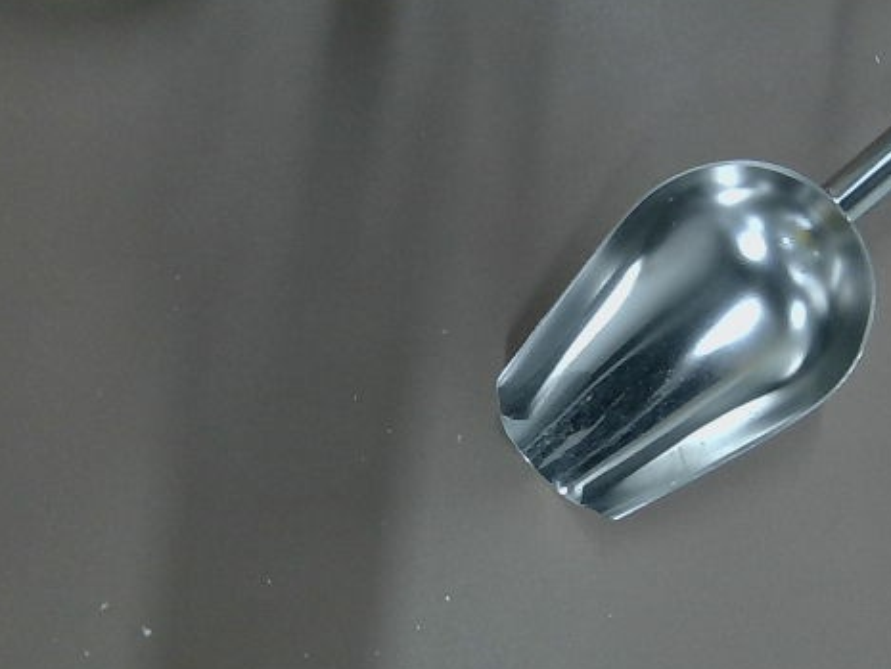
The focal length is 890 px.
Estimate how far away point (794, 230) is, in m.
0.32
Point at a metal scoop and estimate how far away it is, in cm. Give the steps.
Location: (700, 363)
Endpoints: (715, 164), (870, 320)
Span in the image = √((870 - 715)² + (320 - 164)²) = 220 px
True span ≈ 7.7 cm
Depth = focal length × true span / span in the image = 890 × 7.7 / 220 = 31.1 cm
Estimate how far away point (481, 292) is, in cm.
34.8
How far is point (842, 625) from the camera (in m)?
0.35
